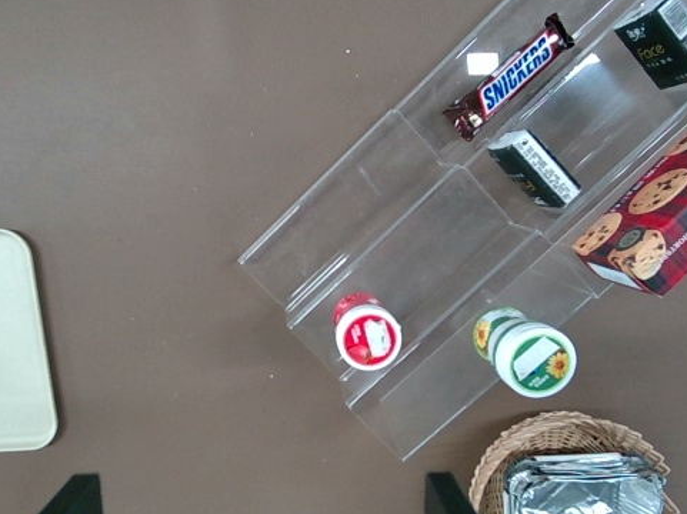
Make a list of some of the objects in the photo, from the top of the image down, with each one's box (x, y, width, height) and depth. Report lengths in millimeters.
- chocolate bar: [443, 14, 131, 127], 504 mm
- chocolate bar: [488, 130, 93, 78], 460 mm
- white green lid container: [474, 307, 103, 91], 380 mm

